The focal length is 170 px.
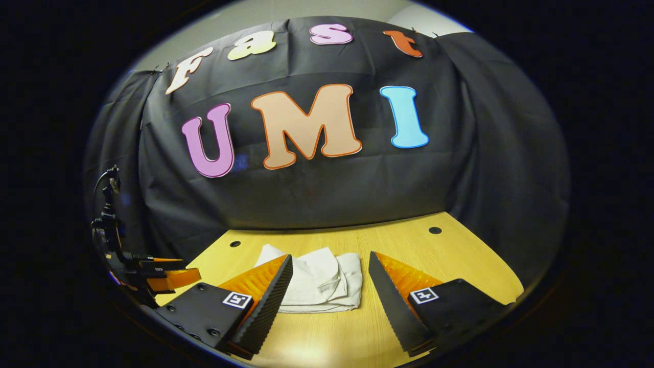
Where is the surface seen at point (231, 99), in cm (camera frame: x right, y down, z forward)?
(-36.8, -38.7, 46.1)

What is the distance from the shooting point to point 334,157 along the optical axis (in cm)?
57.2

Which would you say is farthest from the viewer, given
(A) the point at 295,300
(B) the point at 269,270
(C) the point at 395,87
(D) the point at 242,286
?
(C) the point at 395,87

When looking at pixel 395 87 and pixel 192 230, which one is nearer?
pixel 395 87

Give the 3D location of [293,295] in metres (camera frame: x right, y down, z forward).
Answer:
(-0.086, 0.303, 0.319)

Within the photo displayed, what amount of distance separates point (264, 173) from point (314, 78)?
448 millimetres

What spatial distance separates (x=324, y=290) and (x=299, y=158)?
0.481 meters

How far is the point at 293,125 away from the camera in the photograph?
0.525m

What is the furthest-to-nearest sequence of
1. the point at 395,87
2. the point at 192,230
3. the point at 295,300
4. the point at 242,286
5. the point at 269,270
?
the point at 192,230, the point at 395,87, the point at 295,300, the point at 269,270, the point at 242,286

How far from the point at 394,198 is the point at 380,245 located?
219 millimetres

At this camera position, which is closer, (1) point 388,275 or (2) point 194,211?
(1) point 388,275

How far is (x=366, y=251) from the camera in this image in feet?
1.692

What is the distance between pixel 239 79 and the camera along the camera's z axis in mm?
427

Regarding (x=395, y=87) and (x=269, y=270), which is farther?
(x=395, y=87)

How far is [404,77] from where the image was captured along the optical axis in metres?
0.444

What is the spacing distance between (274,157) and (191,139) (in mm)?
420

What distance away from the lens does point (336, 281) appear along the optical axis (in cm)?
34.7

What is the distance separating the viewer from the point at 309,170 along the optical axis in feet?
1.937

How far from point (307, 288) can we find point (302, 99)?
650 millimetres

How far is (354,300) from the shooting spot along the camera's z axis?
29.1cm

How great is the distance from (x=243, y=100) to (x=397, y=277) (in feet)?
2.241

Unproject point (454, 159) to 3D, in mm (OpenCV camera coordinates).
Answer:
(542, -141, 535)

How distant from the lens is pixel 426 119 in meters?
0.499
